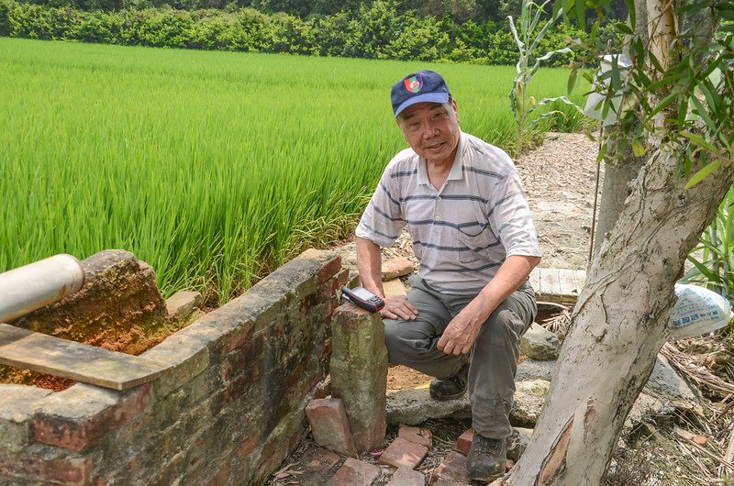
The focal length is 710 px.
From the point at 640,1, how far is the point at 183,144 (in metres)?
2.51

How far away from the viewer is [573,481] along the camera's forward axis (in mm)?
1871

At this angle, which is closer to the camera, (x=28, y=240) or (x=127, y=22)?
(x=28, y=240)

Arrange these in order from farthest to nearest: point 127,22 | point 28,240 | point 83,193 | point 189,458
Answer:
point 127,22 > point 83,193 > point 28,240 > point 189,458

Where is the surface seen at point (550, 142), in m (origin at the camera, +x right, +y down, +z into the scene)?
(2.31, -1.27, 9.04)

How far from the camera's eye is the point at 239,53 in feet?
66.7

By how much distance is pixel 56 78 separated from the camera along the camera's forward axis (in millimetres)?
8531

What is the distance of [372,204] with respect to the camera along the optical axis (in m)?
2.58

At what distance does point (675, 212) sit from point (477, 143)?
82cm

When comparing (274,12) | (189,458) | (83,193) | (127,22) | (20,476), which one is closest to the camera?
(20,476)

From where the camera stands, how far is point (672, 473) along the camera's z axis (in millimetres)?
2281

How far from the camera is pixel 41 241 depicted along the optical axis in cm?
226

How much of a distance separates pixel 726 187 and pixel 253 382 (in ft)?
4.36

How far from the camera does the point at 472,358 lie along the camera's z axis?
227 cm

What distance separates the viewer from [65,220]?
2475 mm

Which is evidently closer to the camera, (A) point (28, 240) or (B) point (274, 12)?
(A) point (28, 240)

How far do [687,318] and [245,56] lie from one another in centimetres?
1735

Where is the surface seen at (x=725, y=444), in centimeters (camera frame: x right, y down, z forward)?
(124, 70, 247)

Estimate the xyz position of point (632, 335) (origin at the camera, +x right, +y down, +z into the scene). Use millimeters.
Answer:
(656, 228, 1765)

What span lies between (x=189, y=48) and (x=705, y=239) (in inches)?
880

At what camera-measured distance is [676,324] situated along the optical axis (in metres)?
2.40

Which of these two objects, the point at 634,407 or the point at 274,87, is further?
the point at 274,87

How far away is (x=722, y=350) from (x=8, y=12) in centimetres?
2535
